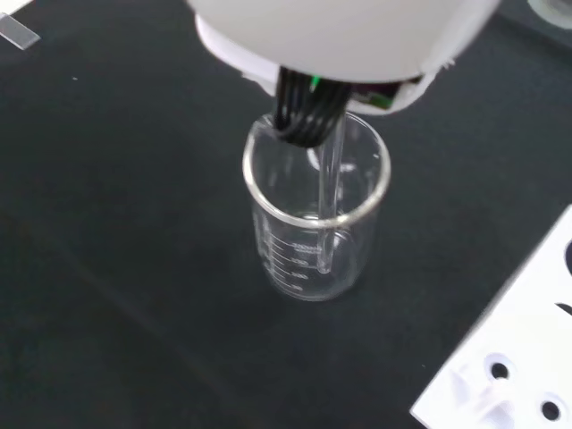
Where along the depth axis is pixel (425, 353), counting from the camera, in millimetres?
~306 millimetres
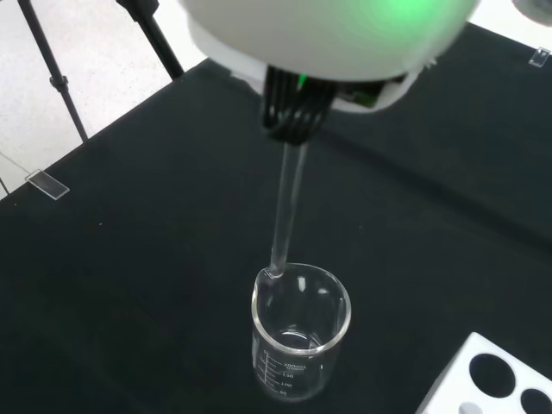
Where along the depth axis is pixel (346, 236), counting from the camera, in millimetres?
~517 millimetres
